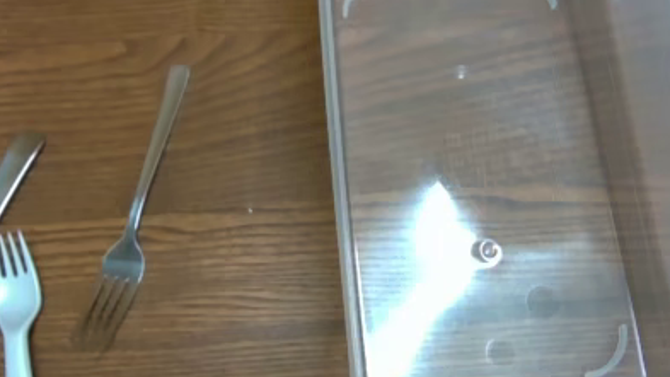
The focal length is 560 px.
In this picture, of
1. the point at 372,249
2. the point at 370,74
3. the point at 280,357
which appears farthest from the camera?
the point at 370,74

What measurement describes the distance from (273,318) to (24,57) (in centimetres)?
23.5

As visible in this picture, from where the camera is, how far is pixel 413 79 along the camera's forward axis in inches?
14.35

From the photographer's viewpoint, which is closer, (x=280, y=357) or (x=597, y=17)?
(x=280, y=357)

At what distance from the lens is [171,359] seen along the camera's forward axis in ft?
0.973

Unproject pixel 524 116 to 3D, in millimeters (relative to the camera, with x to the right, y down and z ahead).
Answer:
(120, -45, 357)

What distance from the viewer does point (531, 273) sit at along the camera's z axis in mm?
320

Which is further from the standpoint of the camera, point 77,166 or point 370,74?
point 370,74

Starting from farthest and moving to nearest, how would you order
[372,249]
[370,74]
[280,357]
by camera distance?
[370,74], [372,249], [280,357]

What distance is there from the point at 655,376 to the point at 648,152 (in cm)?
13.8

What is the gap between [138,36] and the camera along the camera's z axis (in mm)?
371

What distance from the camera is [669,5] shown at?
29.3 cm

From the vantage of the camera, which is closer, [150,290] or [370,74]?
[150,290]

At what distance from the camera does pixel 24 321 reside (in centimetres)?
29.8

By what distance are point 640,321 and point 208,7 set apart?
0.333 m

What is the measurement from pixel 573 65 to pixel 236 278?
258 mm

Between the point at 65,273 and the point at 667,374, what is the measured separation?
34.5cm

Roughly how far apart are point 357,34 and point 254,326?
0.201 metres

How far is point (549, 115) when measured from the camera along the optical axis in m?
0.358

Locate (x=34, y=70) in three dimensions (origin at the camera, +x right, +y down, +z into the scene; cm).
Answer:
(-19.2, -7.5, 36.0)

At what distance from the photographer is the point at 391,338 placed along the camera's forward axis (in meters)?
0.304

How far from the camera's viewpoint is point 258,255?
319 mm

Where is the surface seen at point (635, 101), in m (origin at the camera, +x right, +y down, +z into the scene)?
(0.194, -0.056, 0.363)
